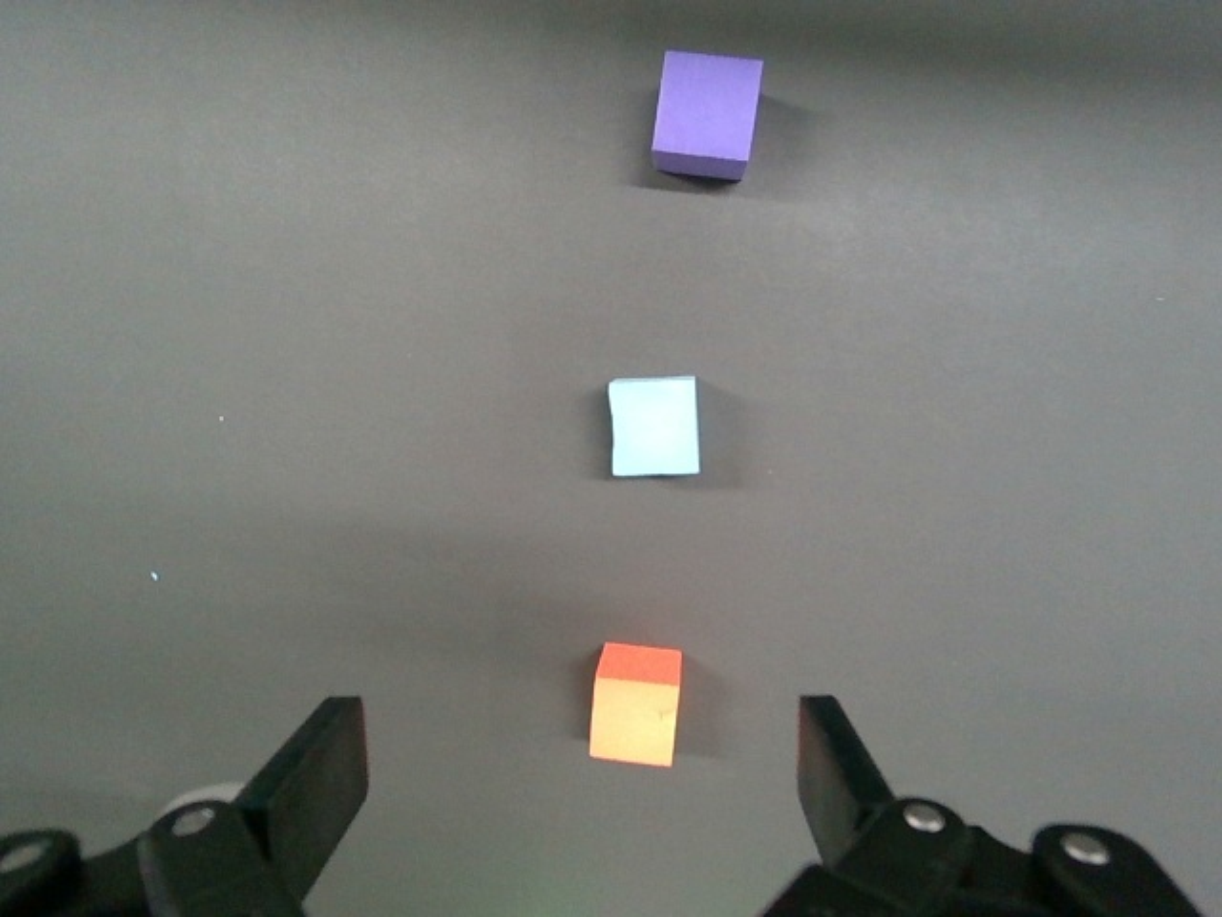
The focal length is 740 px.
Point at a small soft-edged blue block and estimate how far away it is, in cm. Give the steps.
Position in the image: (655, 425)
Endpoints: (652, 379), (656, 475)
Size in pixels = sqrt((656 - 652)^2 + (475 - 379)^2) = 96 px
Real size: about 6.8 cm
Depth = focal length * real size / size in pixels = 740 * 6.8 / 96 = 52.4 cm
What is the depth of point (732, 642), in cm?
57.1
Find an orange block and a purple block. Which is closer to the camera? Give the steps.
Orange block: at (634, 717), depth: about 52.8 cm
Purple block: at (711, 94), depth: about 45.6 cm
Depths: 45.6 < 52.8
Answer: purple block
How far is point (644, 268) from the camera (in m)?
0.533
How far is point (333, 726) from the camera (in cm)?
13.8
